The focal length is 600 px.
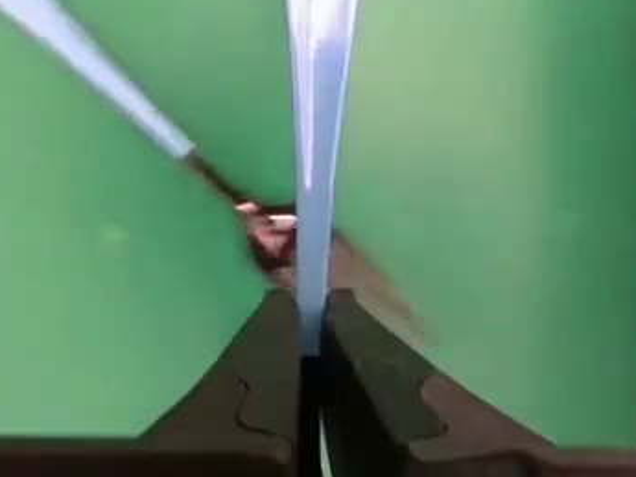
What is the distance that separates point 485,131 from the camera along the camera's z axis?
0.155m

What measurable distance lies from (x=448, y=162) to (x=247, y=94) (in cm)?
5.4

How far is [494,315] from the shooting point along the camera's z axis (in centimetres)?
16.6

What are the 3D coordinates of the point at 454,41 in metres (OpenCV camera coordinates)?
(0.033, -0.049, 0.149)

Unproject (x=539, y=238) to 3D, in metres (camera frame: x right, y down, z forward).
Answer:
(0.057, 0.000, 0.162)

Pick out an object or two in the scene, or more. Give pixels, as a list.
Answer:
- light-blue handle [316,41]

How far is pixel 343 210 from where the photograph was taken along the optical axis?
15.5 centimetres

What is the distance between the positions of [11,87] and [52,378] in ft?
0.257

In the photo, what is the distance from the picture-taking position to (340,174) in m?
0.153

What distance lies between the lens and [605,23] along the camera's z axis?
152 millimetres

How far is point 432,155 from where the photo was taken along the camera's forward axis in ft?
0.507

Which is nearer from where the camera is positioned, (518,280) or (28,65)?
(28,65)

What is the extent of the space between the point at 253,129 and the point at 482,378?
0.300ft

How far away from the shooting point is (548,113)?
0.155m

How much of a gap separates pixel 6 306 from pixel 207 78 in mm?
81

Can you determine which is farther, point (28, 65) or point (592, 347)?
point (592, 347)

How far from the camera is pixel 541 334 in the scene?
0.169 m
